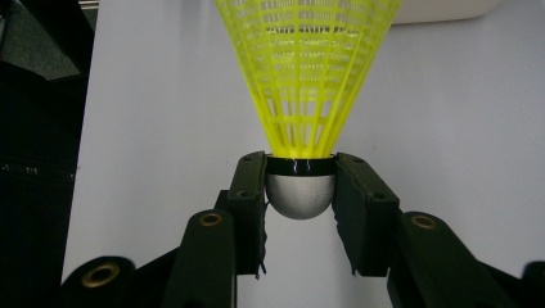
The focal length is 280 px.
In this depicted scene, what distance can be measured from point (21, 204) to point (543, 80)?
1.655 feet

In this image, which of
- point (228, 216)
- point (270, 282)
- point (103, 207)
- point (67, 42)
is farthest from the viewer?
point (67, 42)

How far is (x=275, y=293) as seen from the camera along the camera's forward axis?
0.207 m

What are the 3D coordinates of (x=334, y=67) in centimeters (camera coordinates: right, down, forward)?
(1.8, -2.5, 7.9)

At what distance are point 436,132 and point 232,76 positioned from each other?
7.52 inches

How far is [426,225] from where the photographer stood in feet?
0.220

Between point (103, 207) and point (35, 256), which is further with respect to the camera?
point (35, 256)

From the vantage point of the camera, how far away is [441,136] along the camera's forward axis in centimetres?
24.1

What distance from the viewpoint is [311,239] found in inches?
8.58

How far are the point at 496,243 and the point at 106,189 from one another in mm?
318

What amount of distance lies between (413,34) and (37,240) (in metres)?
0.411

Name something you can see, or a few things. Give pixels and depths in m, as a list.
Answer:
- skirt (307,71): 0.079 m

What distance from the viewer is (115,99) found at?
26.2cm

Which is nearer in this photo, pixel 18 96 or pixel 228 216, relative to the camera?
pixel 228 216

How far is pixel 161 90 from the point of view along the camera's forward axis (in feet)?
0.863

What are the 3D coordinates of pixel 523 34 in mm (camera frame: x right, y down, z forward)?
(245, -117, 271)

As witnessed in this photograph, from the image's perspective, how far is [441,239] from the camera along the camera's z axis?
0.200ft

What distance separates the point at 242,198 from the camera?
7.2 centimetres
